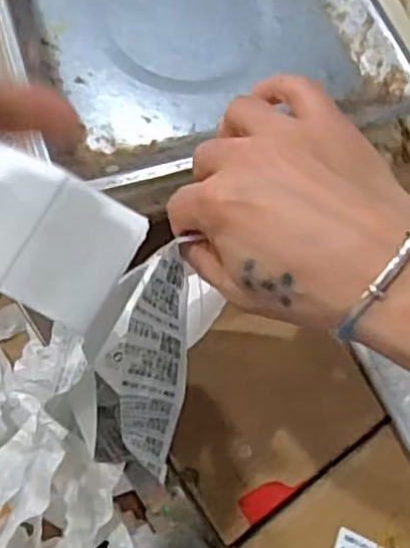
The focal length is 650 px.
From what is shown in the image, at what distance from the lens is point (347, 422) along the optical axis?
1.466 ft

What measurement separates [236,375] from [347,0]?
0.263 meters

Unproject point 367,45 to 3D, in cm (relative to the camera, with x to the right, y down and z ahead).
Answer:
(10.6, -14.9, 42.1)

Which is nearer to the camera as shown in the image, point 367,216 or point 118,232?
point 367,216

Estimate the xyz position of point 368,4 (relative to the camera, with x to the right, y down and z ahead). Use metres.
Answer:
(0.109, -0.179, 0.423)

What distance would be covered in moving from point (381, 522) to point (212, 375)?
13.4 cm

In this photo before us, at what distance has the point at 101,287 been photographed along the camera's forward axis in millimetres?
274

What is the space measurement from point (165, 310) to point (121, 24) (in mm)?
209

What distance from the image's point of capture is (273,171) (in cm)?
24.2

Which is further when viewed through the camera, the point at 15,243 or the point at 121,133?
the point at 121,133

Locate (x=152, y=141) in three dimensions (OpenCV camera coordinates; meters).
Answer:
(-0.032, -0.080, 0.381)

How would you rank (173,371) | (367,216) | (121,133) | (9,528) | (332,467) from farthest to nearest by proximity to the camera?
(9,528) → (332,467) → (121,133) → (173,371) → (367,216)

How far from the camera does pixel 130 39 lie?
0.408m

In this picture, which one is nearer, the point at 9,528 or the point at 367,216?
the point at 367,216

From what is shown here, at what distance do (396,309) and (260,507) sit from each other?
25.0 cm

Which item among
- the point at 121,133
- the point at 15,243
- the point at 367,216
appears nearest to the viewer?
the point at 367,216

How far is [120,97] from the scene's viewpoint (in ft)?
1.273

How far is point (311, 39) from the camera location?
42.6 cm

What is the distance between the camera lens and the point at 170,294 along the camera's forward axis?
1.022 feet

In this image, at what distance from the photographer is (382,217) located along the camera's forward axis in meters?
0.230

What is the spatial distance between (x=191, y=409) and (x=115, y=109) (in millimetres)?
203

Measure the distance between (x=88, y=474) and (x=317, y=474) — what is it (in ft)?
2.313

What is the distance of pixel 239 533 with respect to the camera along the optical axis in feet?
1.396
